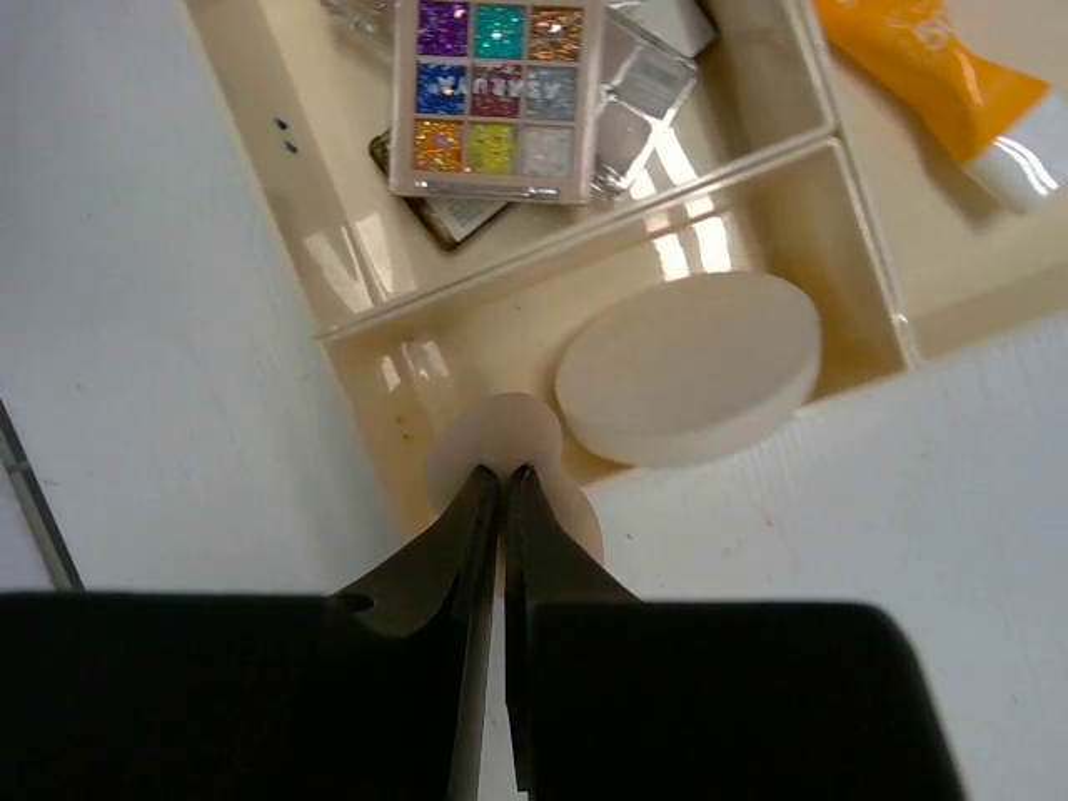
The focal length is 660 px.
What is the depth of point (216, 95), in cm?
19.1
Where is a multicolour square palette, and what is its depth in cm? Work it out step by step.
Pixel: (494, 79)
Edges: (394, 92), (596, 102)
Span in pixels = sqrt((596 - 394)^2 + (102 - 92)^2) = 202 px
Physical span ≈ 7.0 cm
Distance from the camera = focal length * physical span / span in pixels = 660 * 7.0 / 202 = 22.9 cm
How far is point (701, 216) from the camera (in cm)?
25.3
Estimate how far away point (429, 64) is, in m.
0.22
